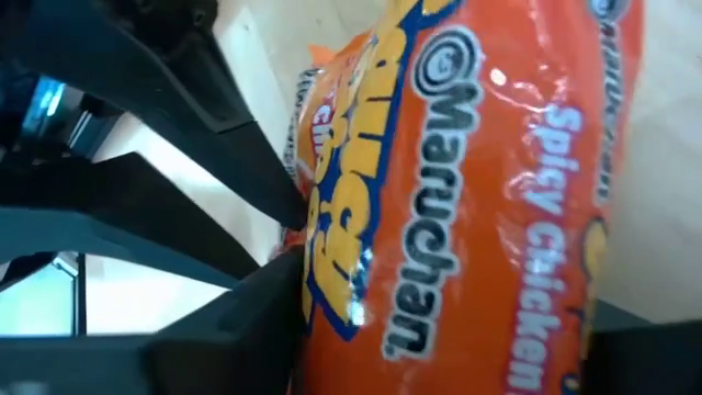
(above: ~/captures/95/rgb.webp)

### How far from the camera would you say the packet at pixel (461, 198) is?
Close to 54 millimeters.

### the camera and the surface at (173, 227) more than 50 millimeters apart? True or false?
true

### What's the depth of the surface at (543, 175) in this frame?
That's 50 millimeters.

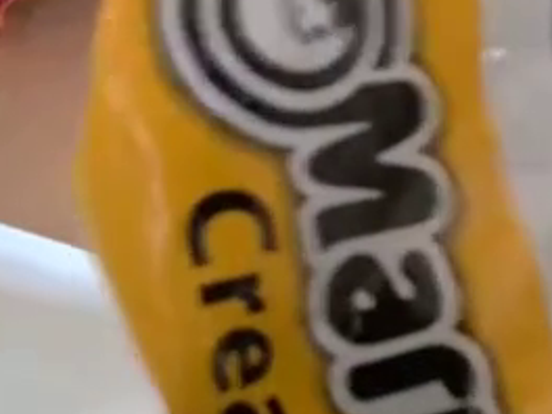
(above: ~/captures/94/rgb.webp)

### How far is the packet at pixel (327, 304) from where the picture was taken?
It's roughly 50 millimeters from the lens.

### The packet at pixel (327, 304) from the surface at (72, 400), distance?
The distance is about 234 millimeters.

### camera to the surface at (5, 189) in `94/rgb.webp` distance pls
I'd estimate 306 millimeters.

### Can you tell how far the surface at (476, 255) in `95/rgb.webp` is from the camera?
Roughly 53 millimeters from the viewpoint.

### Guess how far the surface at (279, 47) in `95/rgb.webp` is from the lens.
Estimated at 176 millimeters.

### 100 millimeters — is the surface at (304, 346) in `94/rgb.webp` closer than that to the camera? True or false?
true

